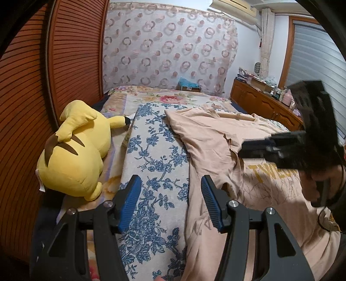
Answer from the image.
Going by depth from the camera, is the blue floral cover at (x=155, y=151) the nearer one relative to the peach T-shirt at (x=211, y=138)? Yes.
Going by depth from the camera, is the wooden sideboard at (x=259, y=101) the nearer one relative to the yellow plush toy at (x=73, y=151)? No.
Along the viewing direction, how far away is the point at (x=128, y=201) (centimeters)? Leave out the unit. 8.4
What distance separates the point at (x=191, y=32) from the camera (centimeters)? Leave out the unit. 150.5
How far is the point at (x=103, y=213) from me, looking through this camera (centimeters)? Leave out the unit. 6.4
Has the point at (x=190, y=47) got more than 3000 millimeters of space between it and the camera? No.
